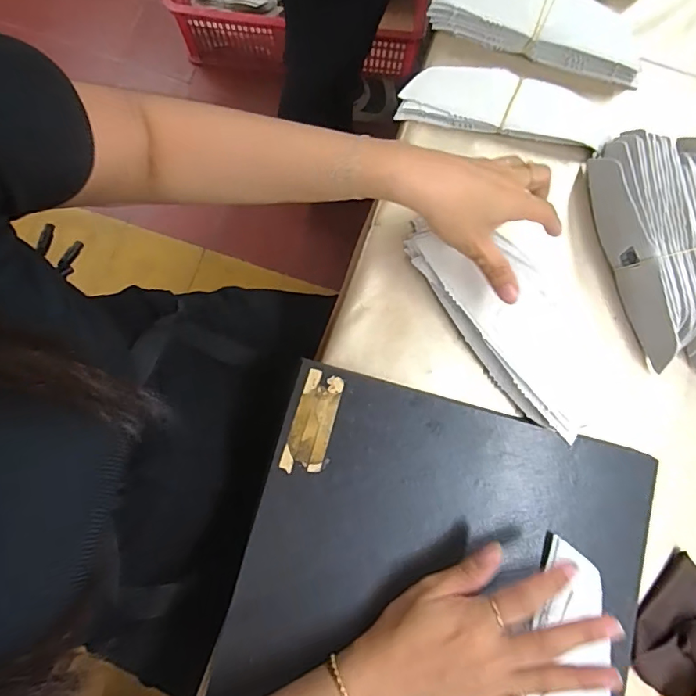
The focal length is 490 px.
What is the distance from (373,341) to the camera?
0.431 meters

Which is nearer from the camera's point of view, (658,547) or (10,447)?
(10,447)

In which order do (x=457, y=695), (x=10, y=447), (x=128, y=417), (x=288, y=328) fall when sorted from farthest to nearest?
(x=288, y=328) → (x=457, y=695) → (x=128, y=417) → (x=10, y=447)

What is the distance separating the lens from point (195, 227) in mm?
1197

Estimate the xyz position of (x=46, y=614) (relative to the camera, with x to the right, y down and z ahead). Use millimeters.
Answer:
(-142, 124, 247)

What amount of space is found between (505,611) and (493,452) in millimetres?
112

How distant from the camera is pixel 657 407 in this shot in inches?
17.04

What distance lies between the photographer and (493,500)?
402 millimetres

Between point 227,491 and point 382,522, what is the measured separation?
16.3cm

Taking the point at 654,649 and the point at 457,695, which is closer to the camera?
the point at 457,695

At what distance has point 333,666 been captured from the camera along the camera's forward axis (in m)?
0.359

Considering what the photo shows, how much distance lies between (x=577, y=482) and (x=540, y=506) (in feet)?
0.117

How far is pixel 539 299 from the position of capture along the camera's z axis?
0.413m

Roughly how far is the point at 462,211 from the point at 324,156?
0.102 m

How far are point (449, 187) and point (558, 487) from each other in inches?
10.03

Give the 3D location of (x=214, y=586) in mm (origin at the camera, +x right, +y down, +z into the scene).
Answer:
(-125, 224, 491)

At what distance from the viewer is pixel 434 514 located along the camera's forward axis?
39.8cm

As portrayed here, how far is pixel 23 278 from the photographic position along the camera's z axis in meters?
0.217

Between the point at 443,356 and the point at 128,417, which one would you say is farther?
the point at 443,356

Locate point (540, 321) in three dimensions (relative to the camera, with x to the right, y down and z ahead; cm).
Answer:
(16.6, -2.4, 41.4)

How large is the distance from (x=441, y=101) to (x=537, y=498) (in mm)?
363

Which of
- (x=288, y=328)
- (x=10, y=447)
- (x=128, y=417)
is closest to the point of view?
(x=10, y=447)

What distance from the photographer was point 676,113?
0.466 meters
